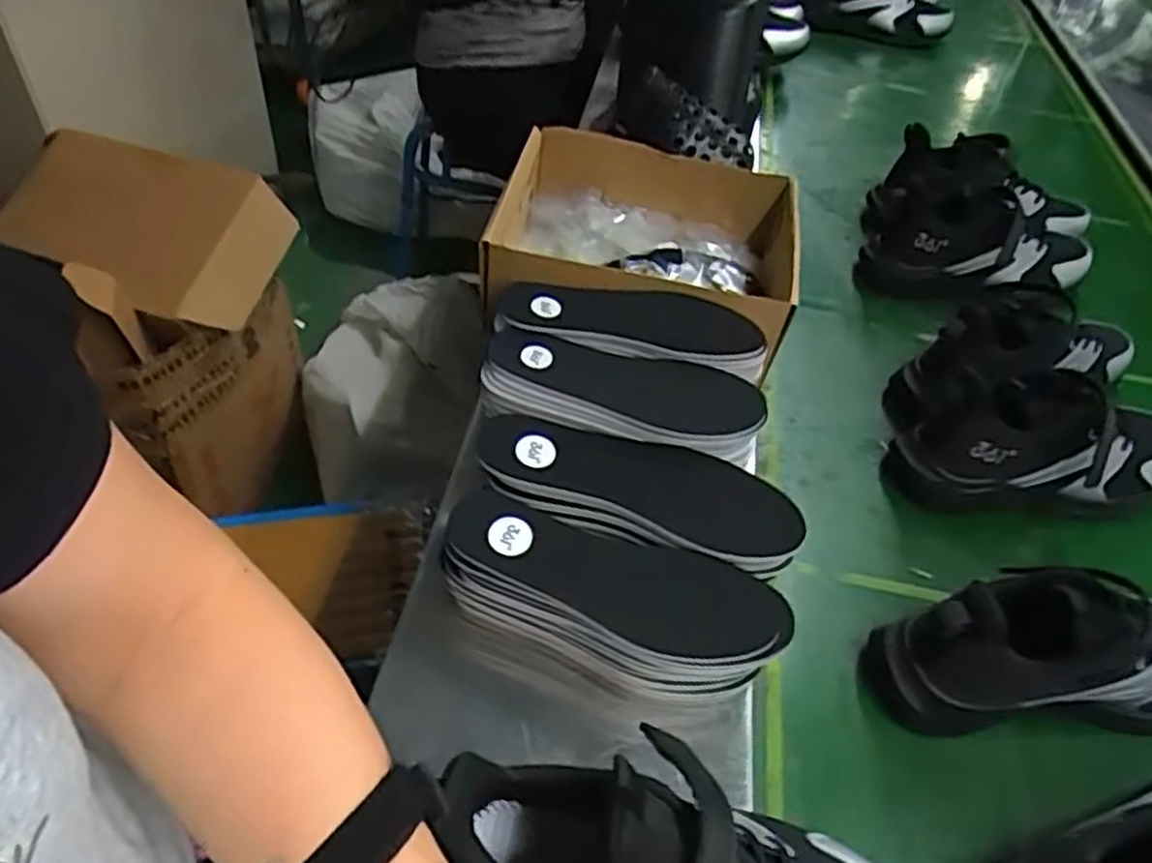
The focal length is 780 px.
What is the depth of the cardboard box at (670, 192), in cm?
72.2
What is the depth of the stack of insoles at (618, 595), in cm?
50.2
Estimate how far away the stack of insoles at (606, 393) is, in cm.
57.5
